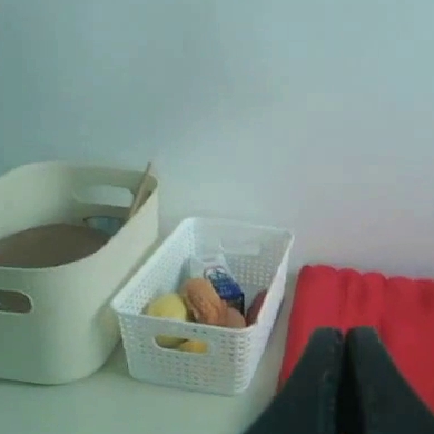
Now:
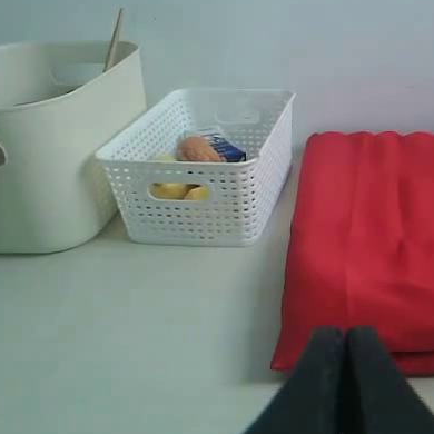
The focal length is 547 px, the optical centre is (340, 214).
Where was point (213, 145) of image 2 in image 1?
[215, 282]
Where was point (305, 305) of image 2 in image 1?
out of view
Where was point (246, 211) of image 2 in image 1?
[240, 367]
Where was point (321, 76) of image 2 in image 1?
[319, 218]
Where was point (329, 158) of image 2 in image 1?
[319, 300]
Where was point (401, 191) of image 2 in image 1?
hidden
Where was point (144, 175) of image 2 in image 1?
[152, 327]
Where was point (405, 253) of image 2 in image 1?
hidden
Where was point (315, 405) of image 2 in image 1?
on the gripper
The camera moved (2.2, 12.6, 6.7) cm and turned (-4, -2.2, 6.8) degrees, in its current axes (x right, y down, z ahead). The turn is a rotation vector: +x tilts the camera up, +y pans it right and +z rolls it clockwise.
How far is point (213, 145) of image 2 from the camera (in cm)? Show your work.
Same point in image 1: (215, 282)
Lens distortion: small
Corrected for the turn = (215, 282) rotated by (4, 2.2, -6.8) degrees = (244, 256)
Parallax in y = 256 - 145 = 111 px
Pixels from centre = 256 - 214 = 42 px
Depth = (focal length × move down - pixels from centre × move ahead) / parallax = (547 × 12.6 - 42 × 6.7) / 111 = (6892.2 - 281.4) / 111 = 6610.8 / 111 = 59.6 cm
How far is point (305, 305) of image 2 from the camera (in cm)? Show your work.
Same point in image 1: out of view, so can't triangulate
Depth by eye ≈ 38.9 cm
